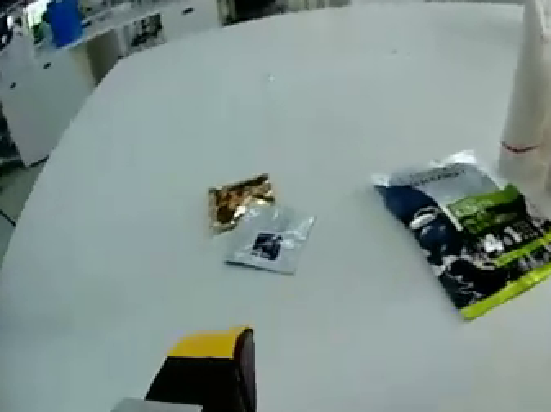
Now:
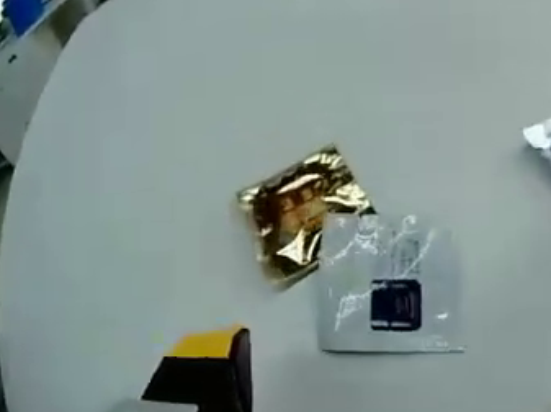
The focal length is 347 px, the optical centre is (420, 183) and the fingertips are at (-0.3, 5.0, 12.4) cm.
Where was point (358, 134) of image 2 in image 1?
[282, 169]
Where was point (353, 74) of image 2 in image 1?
[294, 138]
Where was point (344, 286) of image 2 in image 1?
[244, 235]
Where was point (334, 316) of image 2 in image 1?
[235, 248]
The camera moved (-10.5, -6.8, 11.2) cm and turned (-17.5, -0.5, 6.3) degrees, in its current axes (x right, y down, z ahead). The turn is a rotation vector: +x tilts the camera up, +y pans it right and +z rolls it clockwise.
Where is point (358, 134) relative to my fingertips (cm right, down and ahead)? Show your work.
Same point in image 1: (282, 169)
Lens distortion: too large to triangulate
Depth by eye ≈ 19.8 cm
Right of the camera = (x - centre x) * depth / focal length = (358 - 420) * 19.8 / 347 = -3.5 cm
Down from the camera = (y - centre y) * depth / focal length = (134 - 183) * 19.8 / 347 = -2.8 cm
Offset = (right, down, depth) - fingertips = (-3.5, -2.8, 19.8) - (-0.3, 5.0, 12.4) = (-3.2, -7.8, 7.4) cm
Between the fingers? no
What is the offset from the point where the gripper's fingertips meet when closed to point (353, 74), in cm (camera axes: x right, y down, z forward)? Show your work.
Same point in image 1: (294, 138)
Lens distortion: too large to triangulate
Depth by eye ≈ 22.9 cm
Right of the camera ≈ -4.6 cm
Down from the camera ≈ -7.6 cm
Offset = (right, down, depth) - fingertips = (-4.6, -7.6, 22.9) - (-0.3, 5.0, 12.4) = (-4.3, -12.6, 10.5) cm
Between the fingers? no
